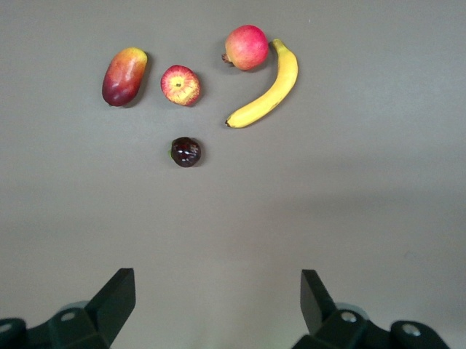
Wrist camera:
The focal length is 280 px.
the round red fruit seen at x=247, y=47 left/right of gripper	right
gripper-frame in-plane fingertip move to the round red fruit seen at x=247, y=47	3.1 cm to the right; 26.2 cm up
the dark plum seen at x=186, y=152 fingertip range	40.7 cm
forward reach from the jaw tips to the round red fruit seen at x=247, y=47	35.6 cm
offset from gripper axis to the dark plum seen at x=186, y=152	8.6 cm to the left; 7.7 cm up
